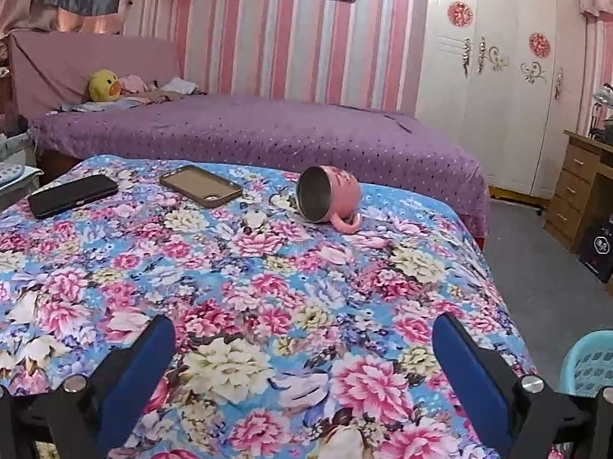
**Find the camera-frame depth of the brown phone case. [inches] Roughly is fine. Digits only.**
20

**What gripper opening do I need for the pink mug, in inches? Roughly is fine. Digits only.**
4

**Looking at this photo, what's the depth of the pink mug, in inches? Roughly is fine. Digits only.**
17

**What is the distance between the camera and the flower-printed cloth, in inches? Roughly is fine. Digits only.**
7

